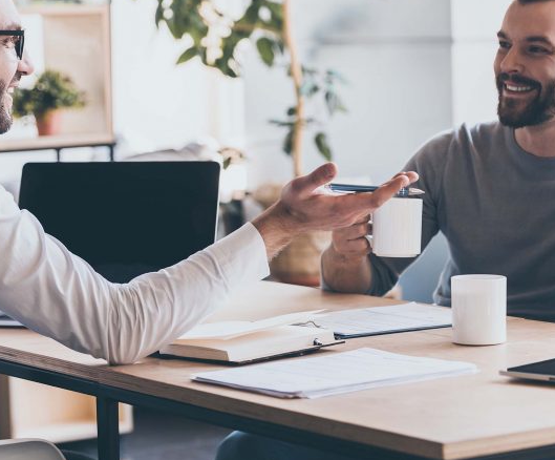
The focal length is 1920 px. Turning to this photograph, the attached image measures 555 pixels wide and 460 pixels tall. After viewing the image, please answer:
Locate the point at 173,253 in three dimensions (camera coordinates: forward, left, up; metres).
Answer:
(3.62, 0.20, -0.04)

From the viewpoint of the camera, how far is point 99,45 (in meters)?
6.54

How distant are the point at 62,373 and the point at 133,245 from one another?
765 mm

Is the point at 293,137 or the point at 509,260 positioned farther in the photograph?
the point at 293,137

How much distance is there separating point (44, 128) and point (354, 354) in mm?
3701

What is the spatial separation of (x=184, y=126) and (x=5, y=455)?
746cm

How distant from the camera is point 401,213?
3253 millimetres

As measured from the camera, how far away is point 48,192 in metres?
3.73

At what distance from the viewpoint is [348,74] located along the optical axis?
25.1 ft

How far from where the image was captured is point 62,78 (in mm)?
6427

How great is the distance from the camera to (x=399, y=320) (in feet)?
10.9

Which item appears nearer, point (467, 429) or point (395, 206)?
point (467, 429)

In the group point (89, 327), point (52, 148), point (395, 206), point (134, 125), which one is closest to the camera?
point (89, 327)

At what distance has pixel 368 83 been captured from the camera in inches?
295

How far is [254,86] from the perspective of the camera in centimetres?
861

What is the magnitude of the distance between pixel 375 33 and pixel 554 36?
3251 mm

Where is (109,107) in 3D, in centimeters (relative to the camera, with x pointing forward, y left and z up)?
(655, 57, 42)

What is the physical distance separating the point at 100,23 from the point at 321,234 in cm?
118

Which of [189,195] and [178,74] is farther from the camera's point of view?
[178,74]

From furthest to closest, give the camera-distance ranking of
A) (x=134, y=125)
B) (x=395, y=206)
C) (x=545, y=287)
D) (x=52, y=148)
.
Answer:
1. (x=134, y=125)
2. (x=52, y=148)
3. (x=545, y=287)
4. (x=395, y=206)

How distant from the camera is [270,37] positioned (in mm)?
7542

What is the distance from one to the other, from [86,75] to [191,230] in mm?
3073

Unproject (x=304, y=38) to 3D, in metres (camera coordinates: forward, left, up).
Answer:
(7.88, -0.11, 0.79)
